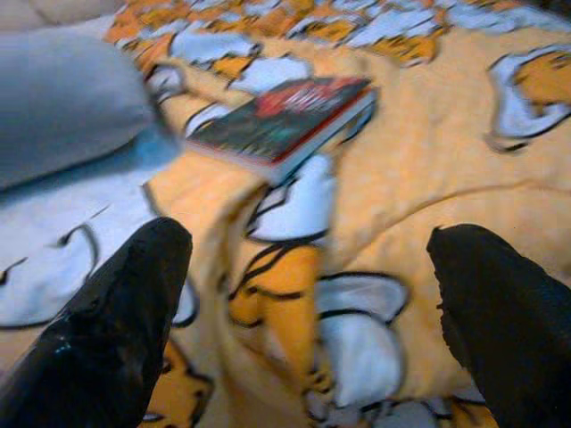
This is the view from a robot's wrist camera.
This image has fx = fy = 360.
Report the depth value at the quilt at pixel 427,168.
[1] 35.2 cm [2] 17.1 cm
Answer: 1
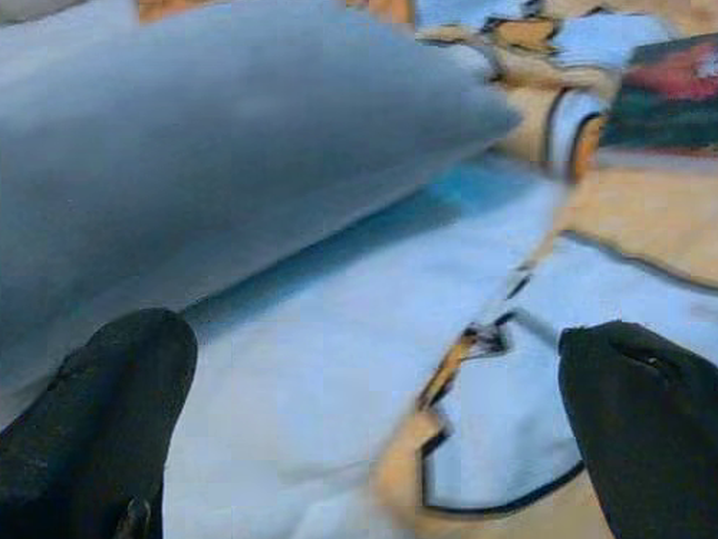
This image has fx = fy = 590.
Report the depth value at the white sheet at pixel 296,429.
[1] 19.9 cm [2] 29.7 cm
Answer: 2
